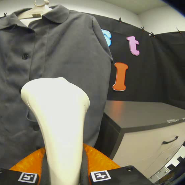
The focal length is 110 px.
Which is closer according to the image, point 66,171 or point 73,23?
point 66,171

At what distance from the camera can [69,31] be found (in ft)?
0.921

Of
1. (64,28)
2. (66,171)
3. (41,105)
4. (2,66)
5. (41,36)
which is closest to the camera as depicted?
(66,171)

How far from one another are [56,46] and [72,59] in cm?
6.5

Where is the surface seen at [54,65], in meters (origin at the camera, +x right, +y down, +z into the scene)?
(-0.094, -0.082, 0.261)

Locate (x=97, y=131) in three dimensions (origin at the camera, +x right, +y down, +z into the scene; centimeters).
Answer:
(1.7, 11.7, 27.4)

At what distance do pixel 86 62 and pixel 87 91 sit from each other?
0.091 meters

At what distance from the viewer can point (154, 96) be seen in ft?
4.489

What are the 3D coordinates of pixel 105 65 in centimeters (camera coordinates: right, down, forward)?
(4.2, -8.9, 30.4)

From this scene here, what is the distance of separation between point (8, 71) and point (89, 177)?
31.0cm

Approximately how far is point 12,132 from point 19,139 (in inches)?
1.07

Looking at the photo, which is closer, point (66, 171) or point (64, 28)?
point (66, 171)

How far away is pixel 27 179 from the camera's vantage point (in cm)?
4.1

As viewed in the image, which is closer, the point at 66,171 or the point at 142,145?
the point at 66,171

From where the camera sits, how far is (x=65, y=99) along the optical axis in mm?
127

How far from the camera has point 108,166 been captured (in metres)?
0.081

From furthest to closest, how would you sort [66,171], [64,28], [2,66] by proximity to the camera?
1. [64,28]
2. [2,66]
3. [66,171]

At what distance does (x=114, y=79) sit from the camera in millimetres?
1149

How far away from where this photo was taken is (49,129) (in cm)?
10.4

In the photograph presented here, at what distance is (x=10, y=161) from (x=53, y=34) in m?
0.467

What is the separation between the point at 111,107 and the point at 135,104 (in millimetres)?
212

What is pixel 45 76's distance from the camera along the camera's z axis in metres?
0.253

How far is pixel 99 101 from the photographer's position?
0.283m
